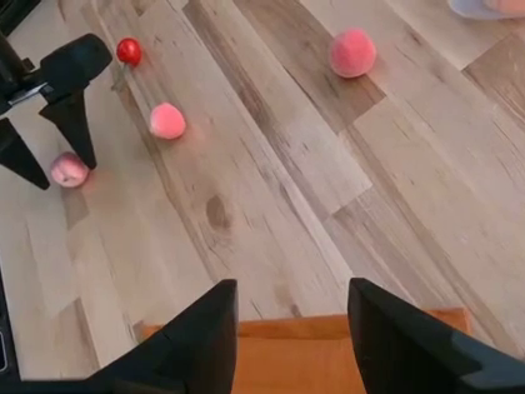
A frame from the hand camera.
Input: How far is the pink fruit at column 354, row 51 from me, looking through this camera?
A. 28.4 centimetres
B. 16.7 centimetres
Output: A. 28.4 centimetres
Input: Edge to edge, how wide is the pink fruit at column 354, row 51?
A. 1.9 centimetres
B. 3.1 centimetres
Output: B. 3.1 centimetres
